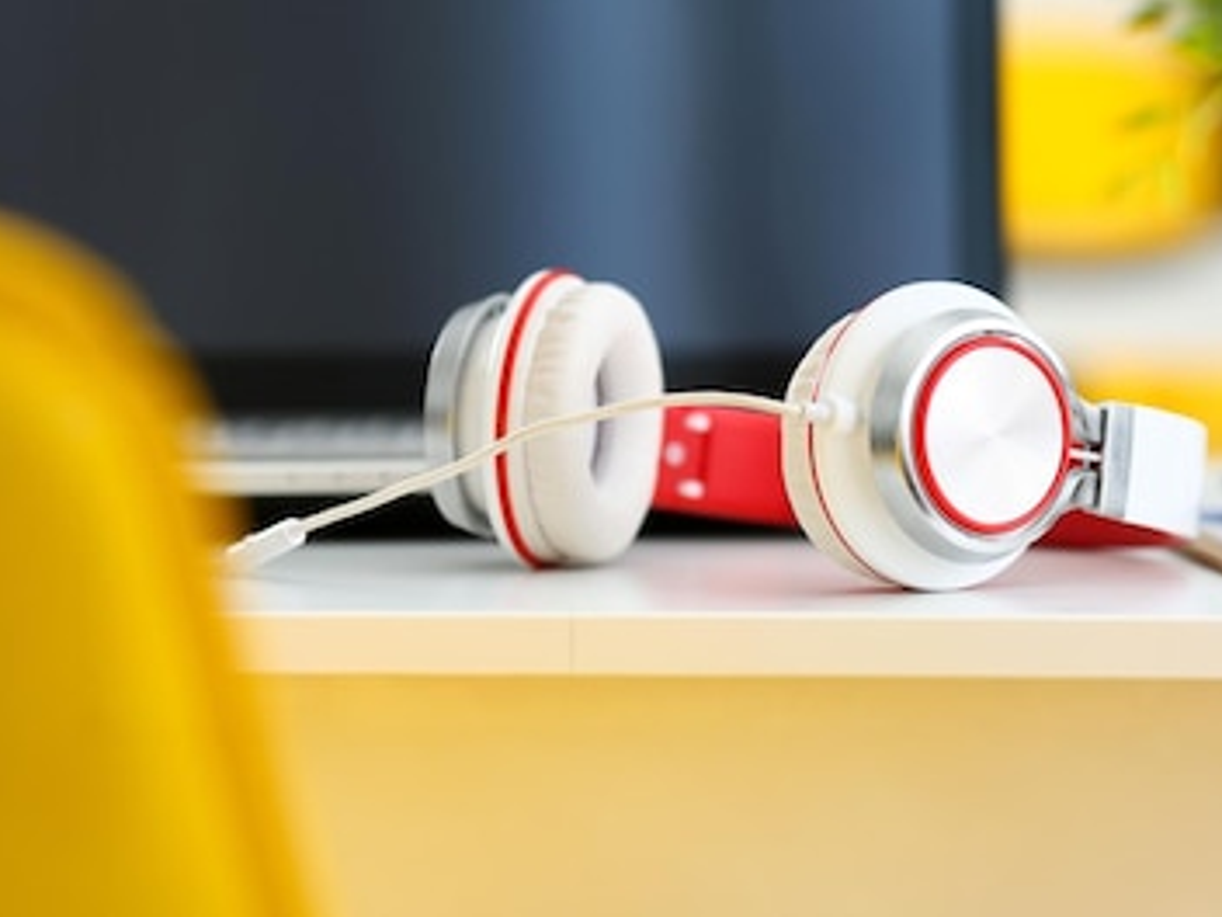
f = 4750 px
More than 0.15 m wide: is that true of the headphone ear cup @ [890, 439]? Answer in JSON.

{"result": false}

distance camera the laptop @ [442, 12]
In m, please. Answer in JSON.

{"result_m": 1.6}

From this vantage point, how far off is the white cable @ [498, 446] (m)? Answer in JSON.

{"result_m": 1.3}

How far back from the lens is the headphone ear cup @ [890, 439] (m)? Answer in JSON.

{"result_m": 1.2}

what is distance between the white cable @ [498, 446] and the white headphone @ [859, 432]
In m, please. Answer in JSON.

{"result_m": 0.1}

